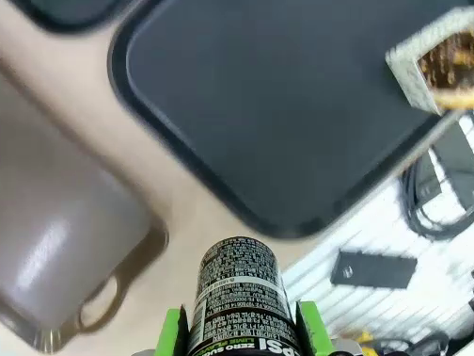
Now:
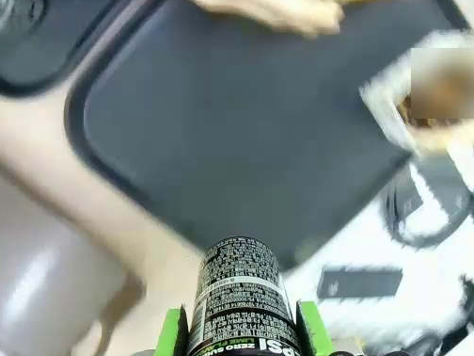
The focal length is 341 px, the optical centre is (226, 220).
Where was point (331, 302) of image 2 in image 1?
[344, 289]
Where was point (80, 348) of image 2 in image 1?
[92, 307]
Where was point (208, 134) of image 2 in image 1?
[245, 85]
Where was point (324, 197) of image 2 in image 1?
[351, 158]
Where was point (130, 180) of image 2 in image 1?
[165, 124]
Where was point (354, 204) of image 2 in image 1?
[378, 169]
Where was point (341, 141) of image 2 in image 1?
[369, 105]
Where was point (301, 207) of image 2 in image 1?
[328, 167]
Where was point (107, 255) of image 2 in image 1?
[133, 201]
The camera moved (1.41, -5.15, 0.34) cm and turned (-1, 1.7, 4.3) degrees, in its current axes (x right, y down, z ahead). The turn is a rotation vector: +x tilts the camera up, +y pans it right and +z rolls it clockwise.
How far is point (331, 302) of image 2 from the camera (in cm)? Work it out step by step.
Match in image 1: (344, 289)
Lens distortion: too large to triangulate
Estimated depth ≈ 55.1 cm
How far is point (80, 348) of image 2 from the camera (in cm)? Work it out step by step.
Match in image 1: (92, 307)
Lens distortion: too large to triangulate
Estimated depth ≈ 37.6 cm
